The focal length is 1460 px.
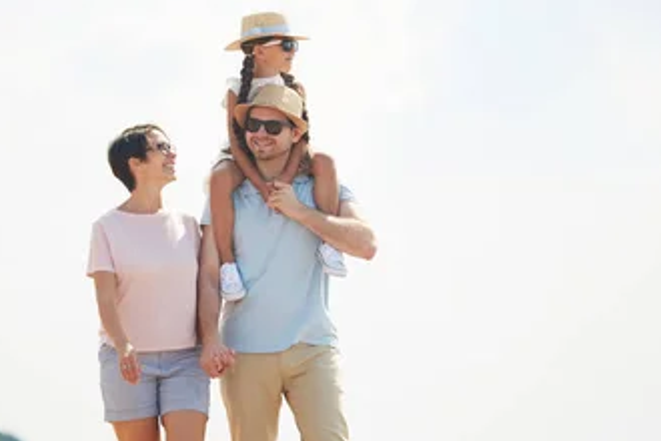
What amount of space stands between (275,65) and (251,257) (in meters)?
0.92

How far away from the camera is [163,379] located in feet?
22.0

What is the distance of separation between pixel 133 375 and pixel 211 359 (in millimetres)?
388

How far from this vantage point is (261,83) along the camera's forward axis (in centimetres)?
671

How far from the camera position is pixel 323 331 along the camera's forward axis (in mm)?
6448

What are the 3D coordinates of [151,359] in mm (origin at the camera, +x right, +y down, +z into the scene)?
(-828, 642, 6719)

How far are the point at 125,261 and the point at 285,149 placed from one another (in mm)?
915

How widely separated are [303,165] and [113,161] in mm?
986

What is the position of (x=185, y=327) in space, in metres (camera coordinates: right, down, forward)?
(-0.67, 0.49, 6.72)

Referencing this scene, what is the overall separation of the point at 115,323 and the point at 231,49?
4.56 ft

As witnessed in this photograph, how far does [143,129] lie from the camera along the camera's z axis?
7029 millimetres

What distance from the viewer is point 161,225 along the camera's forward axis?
6.85 metres

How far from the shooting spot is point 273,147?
260 inches

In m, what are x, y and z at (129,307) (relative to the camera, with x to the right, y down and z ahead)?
(-0.93, 0.40, 6.74)

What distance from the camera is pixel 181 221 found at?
6912 millimetres

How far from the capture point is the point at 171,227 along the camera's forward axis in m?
6.85

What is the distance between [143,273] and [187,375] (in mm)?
514

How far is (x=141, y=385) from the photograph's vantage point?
6710 millimetres
